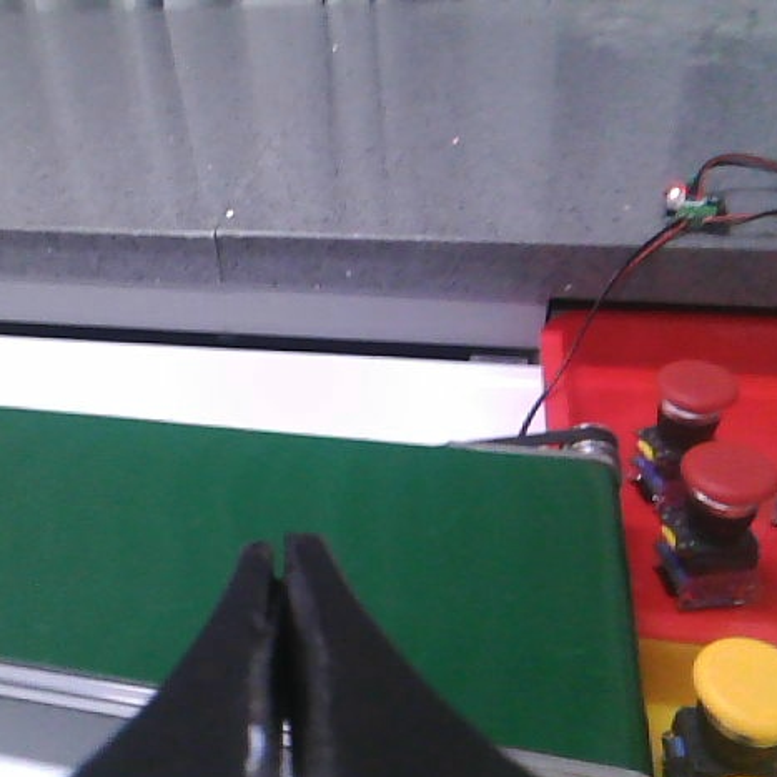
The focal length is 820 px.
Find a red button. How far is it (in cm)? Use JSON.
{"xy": [699, 386], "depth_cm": 40.3}
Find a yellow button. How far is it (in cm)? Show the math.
Pixel: (754, 691)
Edges: (752, 639), (752, 744)
Size in pixels = 744 - 639 = 105 px
True size ≈ 3.6 cm
Depth = focal length · true size / size in pixels = 820 · 3.6 / 105 = 28.1 cm
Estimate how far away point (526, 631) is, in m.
0.310
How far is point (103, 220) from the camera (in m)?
0.565
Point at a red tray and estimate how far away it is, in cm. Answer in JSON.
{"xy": [606, 386], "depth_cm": 52.8}
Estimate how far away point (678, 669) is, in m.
0.347
